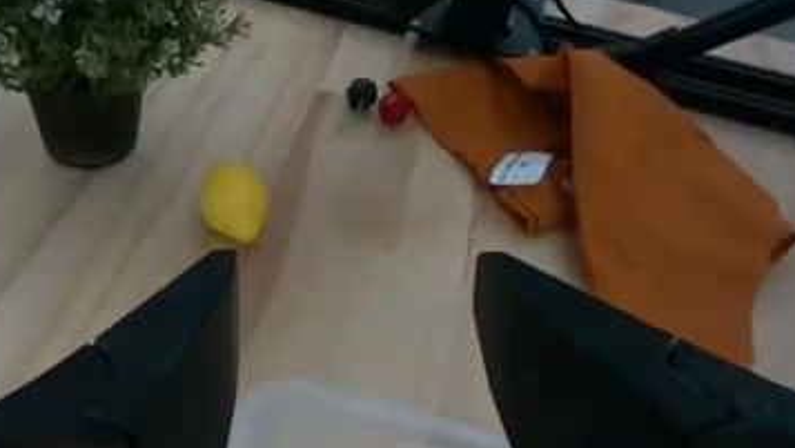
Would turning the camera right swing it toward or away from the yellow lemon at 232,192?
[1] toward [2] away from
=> [2]
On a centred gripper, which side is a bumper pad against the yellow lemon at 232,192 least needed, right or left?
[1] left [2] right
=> [2]
